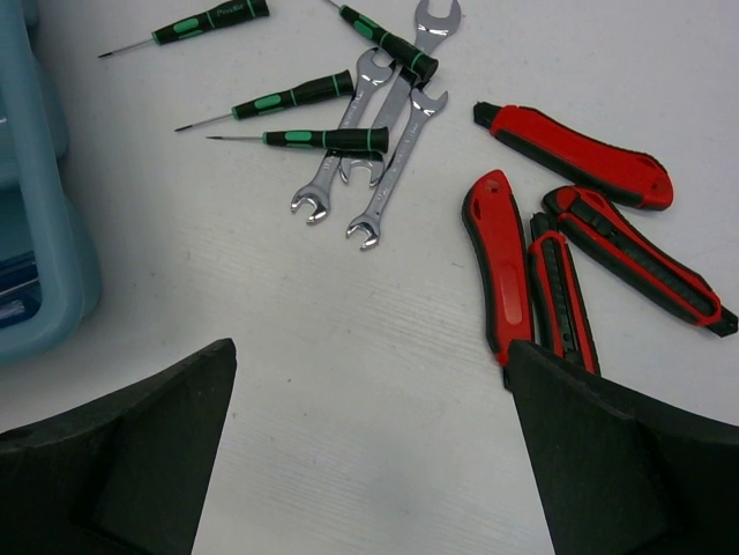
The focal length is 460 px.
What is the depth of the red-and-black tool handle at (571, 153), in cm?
33.7
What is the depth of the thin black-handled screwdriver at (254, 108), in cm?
37.0
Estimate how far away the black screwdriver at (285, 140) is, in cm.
37.1
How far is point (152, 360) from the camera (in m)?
0.327
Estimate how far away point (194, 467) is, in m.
0.115
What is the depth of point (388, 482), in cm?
30.9
